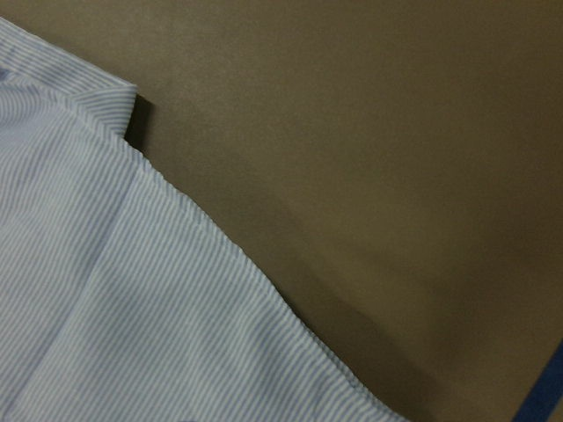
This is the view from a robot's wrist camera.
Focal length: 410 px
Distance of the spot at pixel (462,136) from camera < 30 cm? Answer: yes
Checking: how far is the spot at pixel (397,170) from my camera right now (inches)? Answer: roughly 7.0 in
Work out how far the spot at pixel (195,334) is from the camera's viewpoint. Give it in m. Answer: roughly 0.174 m
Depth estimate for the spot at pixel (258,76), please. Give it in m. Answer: roughly 0.196 m
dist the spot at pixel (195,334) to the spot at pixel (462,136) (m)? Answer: roughly 0.142 m
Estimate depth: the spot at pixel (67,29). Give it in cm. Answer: roughly 22.1 cm
